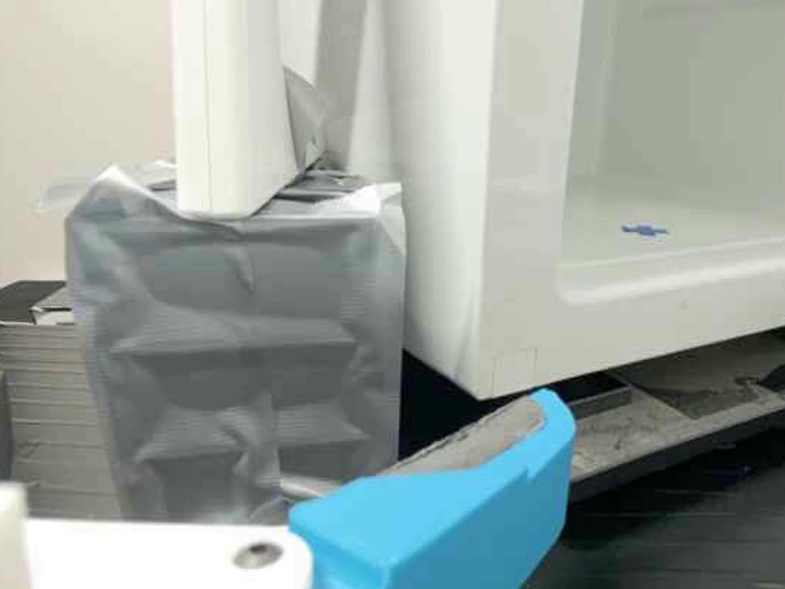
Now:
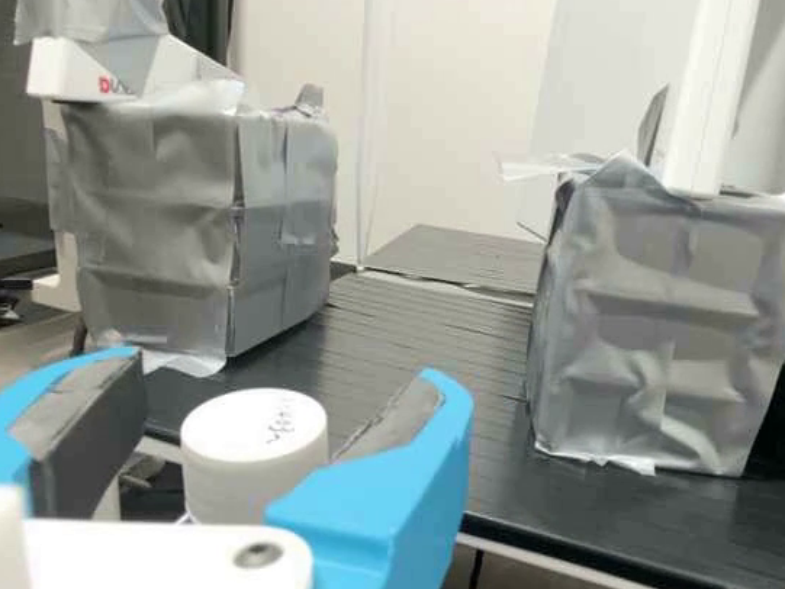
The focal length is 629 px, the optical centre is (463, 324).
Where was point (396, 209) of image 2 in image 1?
hidden
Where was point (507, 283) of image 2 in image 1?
hidden
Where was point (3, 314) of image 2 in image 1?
out of view
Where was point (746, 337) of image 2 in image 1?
[350, 367]
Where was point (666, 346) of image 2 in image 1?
[261, 396]
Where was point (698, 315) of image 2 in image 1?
[285, 354]
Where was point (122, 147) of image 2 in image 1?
out of view
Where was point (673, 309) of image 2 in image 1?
[253, 353]
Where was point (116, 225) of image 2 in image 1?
out of view
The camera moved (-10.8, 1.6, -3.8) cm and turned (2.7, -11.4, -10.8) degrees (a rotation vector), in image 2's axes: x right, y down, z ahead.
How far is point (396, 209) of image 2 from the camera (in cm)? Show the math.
In image 1: hidden, so can't triangulate
Estimated depth ≈ 116.4 cm
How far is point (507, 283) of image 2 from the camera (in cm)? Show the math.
In image 1: hidden, so can't triangulate
Estimated depth ≈ 54.2 cm
